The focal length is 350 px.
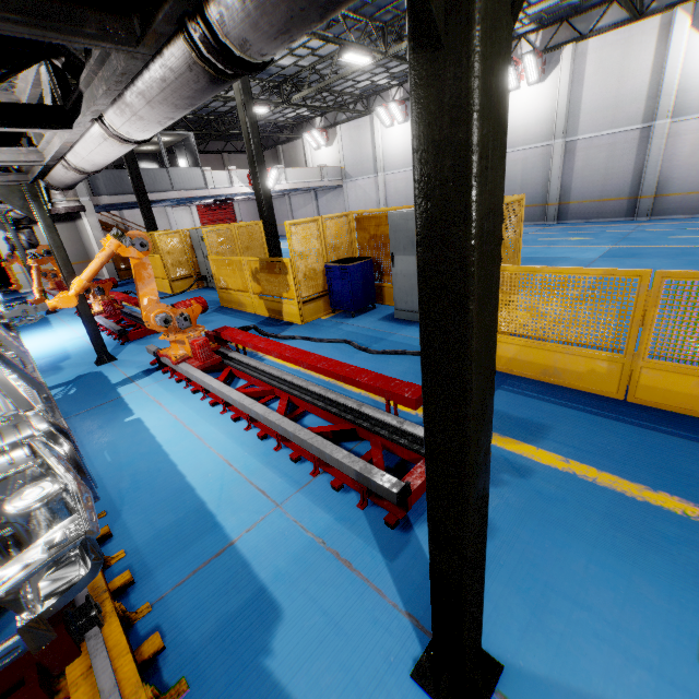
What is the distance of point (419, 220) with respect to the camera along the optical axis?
3.31 feet

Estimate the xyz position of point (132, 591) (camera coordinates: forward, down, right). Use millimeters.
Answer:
(2611, 1808, -1620)

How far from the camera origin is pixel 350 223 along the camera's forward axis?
852 centimetres

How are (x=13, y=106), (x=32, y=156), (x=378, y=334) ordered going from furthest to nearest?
(x=378, y=334) → (x=32, y=156) → (x=13, y=106)

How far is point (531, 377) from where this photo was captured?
4.71 m

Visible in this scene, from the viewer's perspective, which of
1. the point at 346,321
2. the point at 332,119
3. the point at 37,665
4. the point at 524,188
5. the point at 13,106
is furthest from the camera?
the point at 332,119

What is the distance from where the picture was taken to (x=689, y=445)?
10.8ft

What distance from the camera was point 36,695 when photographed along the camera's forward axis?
1.78 meters

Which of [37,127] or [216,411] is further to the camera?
[216,411]

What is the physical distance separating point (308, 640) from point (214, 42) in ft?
11.3

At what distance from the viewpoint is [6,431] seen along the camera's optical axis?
241cm

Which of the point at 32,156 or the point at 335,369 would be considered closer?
the point at 335,369

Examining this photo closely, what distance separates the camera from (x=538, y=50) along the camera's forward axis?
57.3 feet

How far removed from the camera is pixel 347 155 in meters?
27.6

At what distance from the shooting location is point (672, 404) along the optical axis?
376 cm

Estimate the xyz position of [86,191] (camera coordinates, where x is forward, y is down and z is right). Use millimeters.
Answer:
(17156, -7747, -12894)

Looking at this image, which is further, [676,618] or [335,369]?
[335,369]

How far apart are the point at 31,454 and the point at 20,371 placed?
1.24 meters

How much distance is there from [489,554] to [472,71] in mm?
2860

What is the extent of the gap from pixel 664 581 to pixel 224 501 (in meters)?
3.40

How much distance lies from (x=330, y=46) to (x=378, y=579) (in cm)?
2099

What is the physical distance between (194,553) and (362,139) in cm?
2924

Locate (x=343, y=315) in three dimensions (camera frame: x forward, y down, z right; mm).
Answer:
(8375, -824, -144)
